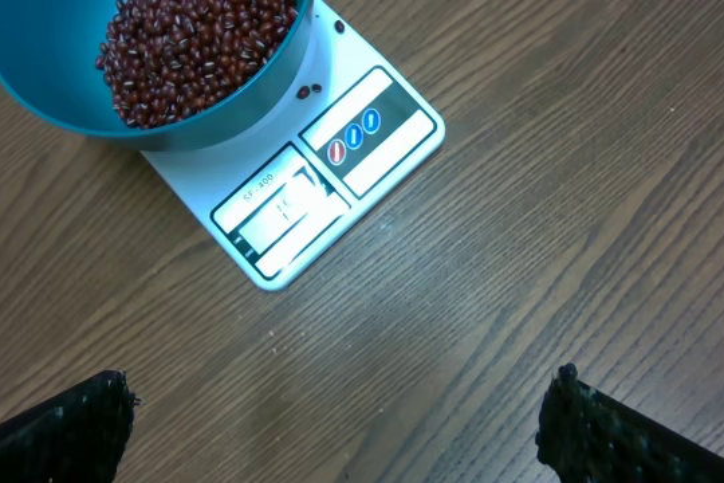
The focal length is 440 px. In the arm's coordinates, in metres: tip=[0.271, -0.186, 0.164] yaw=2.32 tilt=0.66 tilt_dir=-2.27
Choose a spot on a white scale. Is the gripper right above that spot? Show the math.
White scale: pixel (280, 187)
Where the gripper would land: (368, 355)
Error right in the picture ≈ -0.052 m
Error up in the picture ≈ 0.099 m
Picture right, in the arm's axes = (cos(yaw), sin(yaw)) = (cos(2.32), sin(2.32)) = (-0.681, 0.732)
Picture up, in the arm's axes = (-sin(yaw), cos(yaw)) = (-0.732, -0.681)
Move = error right × picture right + error up × picture up = -0.052 × (-0.681, 0.732) + 0.099 × (-0.732, -0.681) = (-0.037, -0.105) m
Goal = tip + move = (0.271, -0.186) + (-0.037, -0.105) = (0.234, -0.291) m
Length of the move = √((-0.037)² + (-0.105)²) = 0.111 m
Lined up (within 0.02 m)? 0.111 ≥ 0.02, so no
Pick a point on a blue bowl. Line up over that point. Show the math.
Blue bowl: pixel (42, 35)
Where the gripper would land: (368, 355)
Error right in the picture ≈ -0.174 m
Error up in the picture ≈ 0.168 m
Picture right, in the arm's axes = (cos(yaw), sin(yaw)) = (cos(2.32), sin(2.32)) = (-0.681, 0.732)
Picture up, in the arm's axes = (-sin(yaw), cos(yaw)) = (-0.732, -0.681)
Move = error right × picture right + error up × picture up = -0.174 × (-0.681, 0.732) + 0.168 × (-0.732, -0.681) = (-0.004, -0.242) m
Goal = tip + move = (0.271, -0.186) + (-0.004, -0.242) = (0.267, -0.428) m
Length of the move = √((-0.004)² + (-0.242)²) = 0.242 m
Lined up already (within 0.02 m)? 0.242 ≥ 0.02, so no
